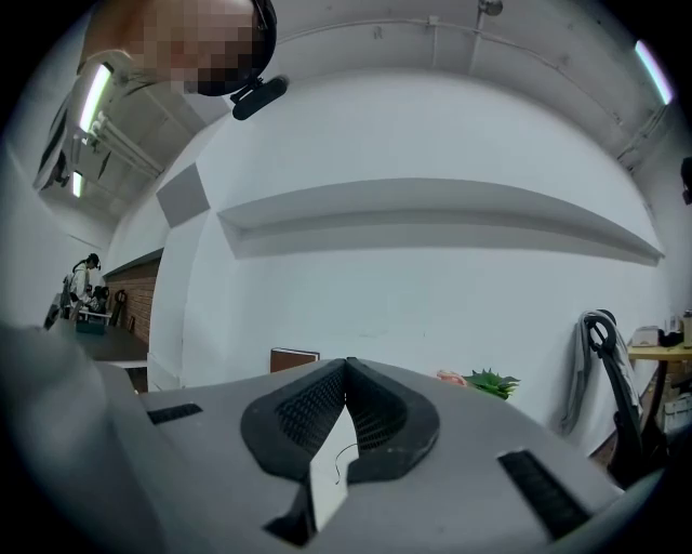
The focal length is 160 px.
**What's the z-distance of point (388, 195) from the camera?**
About 0.476 m.

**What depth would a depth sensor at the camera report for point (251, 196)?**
Approximately 0.501 m.

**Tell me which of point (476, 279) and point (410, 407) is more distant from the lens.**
The more distant is point (476, 279).

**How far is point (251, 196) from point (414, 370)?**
Looks like 0.783 m.

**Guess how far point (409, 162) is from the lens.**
0.413 m, roughly.

